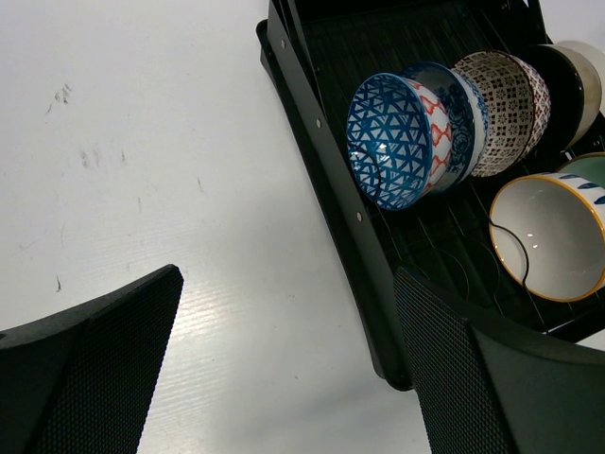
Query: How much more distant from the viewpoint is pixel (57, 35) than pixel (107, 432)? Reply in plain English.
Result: Depth-wise, pixel (57, 35) exceeds pixel (107, 432) by 33.7 centimetres.
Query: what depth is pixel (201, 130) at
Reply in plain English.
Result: Relative to the camera, pixel (201, 130) sits at a depth of 41.8 centimetres.
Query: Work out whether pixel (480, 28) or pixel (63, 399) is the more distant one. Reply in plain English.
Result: Of pixel (480, 28) and pixel (63, 399), the one farther from the camera is pixel (480, 28).
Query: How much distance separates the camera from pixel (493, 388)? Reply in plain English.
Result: Pixel (493, 388) is at a depth of 7.2 centimetres.
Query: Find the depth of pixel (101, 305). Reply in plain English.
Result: As far as I can tell, pixel (101, 305) is 9.9 centimetres from the camera.
